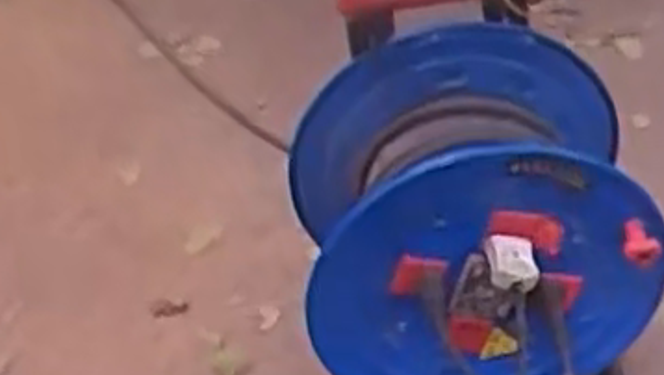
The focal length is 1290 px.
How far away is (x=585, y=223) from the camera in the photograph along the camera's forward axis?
1.028m

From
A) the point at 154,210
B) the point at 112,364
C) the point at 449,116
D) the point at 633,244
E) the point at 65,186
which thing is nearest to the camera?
the point at 633,244

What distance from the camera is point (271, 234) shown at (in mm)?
1433

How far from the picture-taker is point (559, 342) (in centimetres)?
109.5

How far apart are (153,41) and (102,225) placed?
43.0 cm

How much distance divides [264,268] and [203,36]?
69.1 centimetres

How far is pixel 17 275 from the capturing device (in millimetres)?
1593

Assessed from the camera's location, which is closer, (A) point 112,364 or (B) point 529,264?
(B) point 529,264

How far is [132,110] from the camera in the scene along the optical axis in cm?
185.2

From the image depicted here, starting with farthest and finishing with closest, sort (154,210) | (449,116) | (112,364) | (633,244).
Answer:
(154,210), (112,364), (449,116), (633,244)

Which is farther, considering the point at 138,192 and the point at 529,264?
the point at 138,192

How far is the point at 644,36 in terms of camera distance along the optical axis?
164.2cm

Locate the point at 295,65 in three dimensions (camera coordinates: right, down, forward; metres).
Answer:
(-0.047, -0.162, 1.744)

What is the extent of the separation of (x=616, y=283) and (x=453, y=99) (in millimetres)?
213

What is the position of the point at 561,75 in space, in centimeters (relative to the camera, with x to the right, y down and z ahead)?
(20.1, -9.8, 112.6)

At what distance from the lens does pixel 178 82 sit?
1.841 m

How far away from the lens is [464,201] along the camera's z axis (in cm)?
100.6

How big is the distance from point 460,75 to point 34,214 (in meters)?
0.781

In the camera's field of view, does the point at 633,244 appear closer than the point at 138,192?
Yes

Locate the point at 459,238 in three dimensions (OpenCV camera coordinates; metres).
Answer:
(0.103, 0.041, 1.037)

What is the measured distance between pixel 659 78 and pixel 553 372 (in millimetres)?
577

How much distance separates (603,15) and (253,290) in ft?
2.125

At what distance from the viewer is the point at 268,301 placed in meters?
1.400
